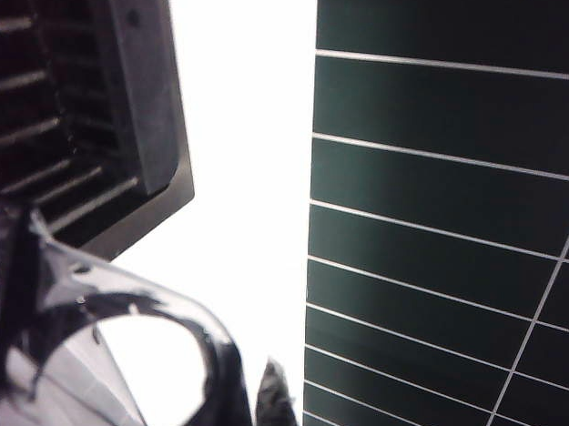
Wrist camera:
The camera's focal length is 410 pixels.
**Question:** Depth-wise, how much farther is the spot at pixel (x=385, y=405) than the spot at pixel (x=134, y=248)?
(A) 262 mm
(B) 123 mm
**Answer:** A

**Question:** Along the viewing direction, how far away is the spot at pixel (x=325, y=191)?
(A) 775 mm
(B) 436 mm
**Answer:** B

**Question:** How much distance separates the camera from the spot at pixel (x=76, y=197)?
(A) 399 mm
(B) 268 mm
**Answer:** B

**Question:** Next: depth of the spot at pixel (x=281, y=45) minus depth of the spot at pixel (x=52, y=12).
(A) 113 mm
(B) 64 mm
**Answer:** A

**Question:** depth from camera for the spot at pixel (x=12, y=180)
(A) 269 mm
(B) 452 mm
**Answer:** A

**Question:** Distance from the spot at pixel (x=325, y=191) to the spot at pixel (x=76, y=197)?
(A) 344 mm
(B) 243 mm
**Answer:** B

